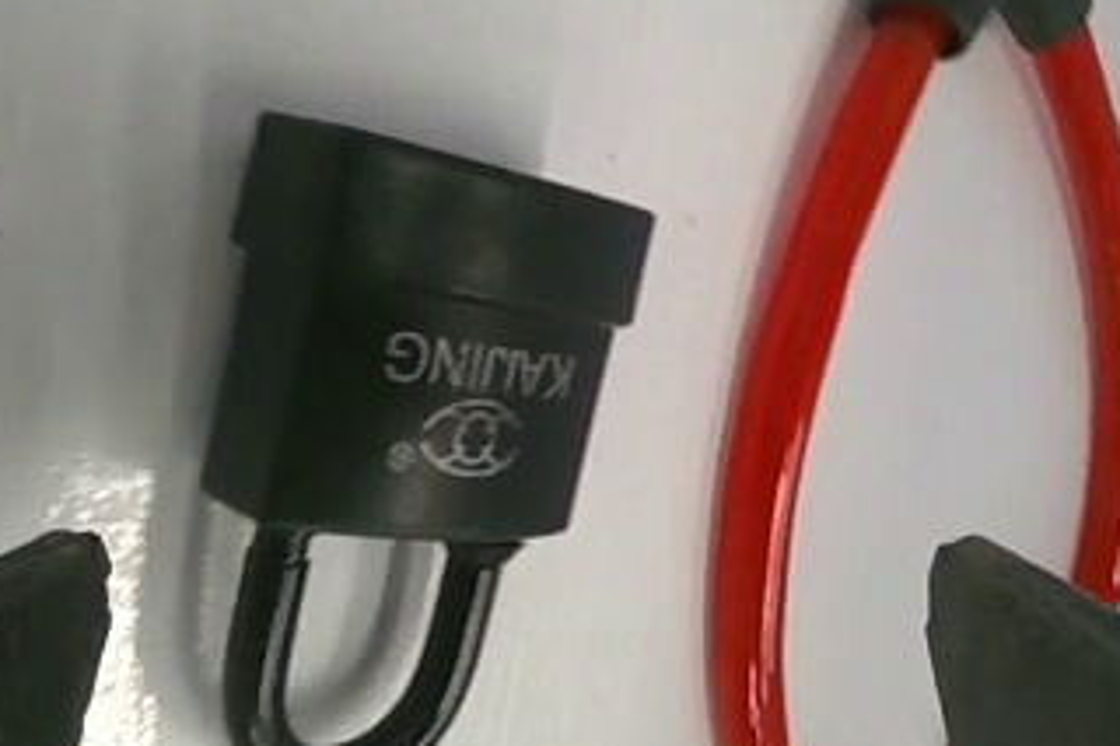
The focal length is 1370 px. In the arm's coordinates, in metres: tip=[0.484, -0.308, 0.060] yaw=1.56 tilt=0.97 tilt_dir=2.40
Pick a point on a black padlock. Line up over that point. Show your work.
Black padlock: pixel (432, 309)
Spot straight below the gripper: (386, 523)
Error right in the picture ≈ 0.006 m
Error up in the picture ≈ 0.026 m
Picture right, in the arm's axes = (cos(yaw), sin(yaw)) = (cos(1.56), sin(1.56)) = (0.011, 1.000)
Picture up, in the arm's axes = (-sin(yaw), cos(yaw)) = (-1.000, 0.011)
Move = error right × picture right + error up × picture up = 0.006 × (0.011, 1.000) + 0.026 × (-1.000, 0.011) = (-0.026, 0.006) m
Target = tip + move = (0.484, -0.308) + (-0.026, 0.006) = (0.458, -0.302) m
Distance to move = √((-0.026)² + 0.006²) = 0.027 m
Lined up before moving (within 0.02 m)? 0.027 ≥ 0.02, so no
